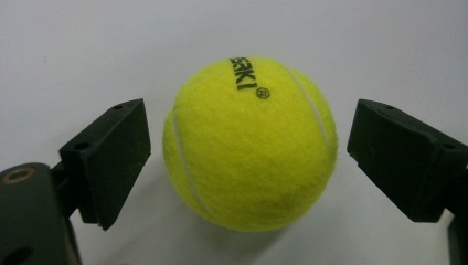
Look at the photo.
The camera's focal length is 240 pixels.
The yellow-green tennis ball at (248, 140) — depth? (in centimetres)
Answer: 6.4 cm.
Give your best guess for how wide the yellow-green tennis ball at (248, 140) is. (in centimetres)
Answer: 5.5 cm.
